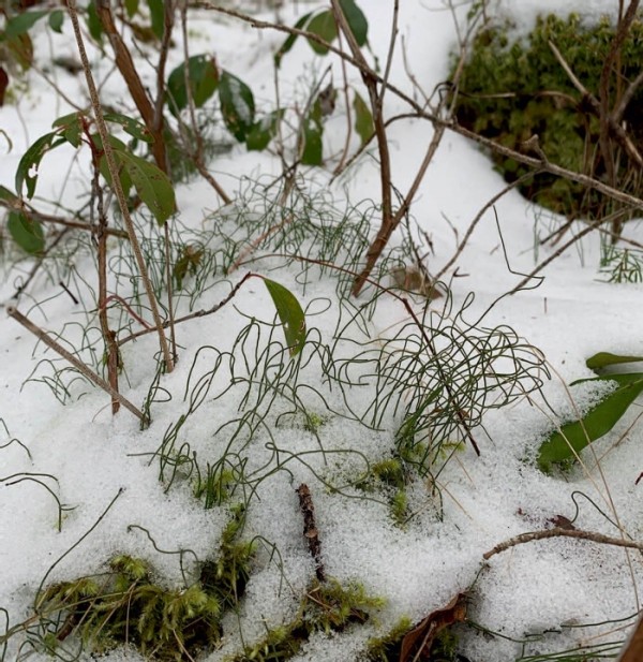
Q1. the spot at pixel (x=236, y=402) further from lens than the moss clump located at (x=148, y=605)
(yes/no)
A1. yes

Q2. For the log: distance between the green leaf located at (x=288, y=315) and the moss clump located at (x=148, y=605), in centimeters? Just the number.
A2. 20.6

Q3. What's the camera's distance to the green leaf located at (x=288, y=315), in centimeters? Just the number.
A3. 62.7

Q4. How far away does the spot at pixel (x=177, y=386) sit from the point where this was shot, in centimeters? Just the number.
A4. 70.0

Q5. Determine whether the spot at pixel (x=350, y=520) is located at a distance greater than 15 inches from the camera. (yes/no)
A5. yes

